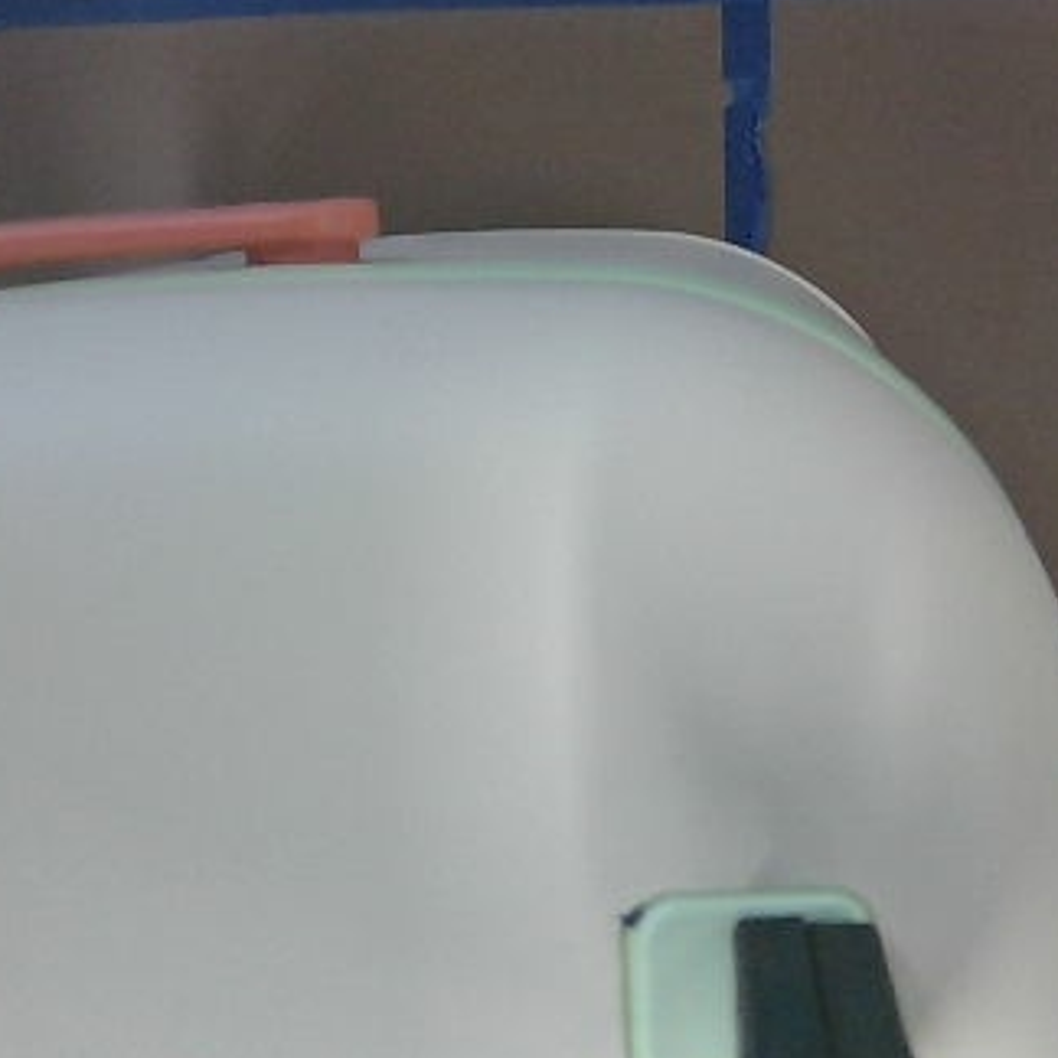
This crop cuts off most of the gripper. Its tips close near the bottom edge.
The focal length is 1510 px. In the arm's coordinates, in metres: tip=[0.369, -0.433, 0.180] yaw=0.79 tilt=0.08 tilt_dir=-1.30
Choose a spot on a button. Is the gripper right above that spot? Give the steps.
Button: pixel (693, 968)
Going straight down, the gripper lands at: (780, 588)
Gap right in the image ≈ -0.012 m
Gap up in the image ≈ 0.005 m (measured parallel to the ground, though from here the point appears below the landing spot)
Image right, in the arm's axes = (cos(yaw), sin(yaw)) = (cos(0.79), sin(0.79)) = (0.704, 0.710)
Image up, in the arm's axes = (-sin(yaw), cos(yaw)) = (-0.710, 0.704)
Move = gap right × image right + gap up × image up = -0.012 × (0.704, 0.710) + 0.005 × (-0.710, 0.704) = (-0.012, -0.005) m
Target = tip + move = (0.369, -0.433) + (-0.012, -0.005) = (0.357, -0.438) m
Length of the move = √((-0.012)² + (-0.005)²) = 0.013 m
Lined up (within 0.02 m)? 0.013 < 0.02, so yes
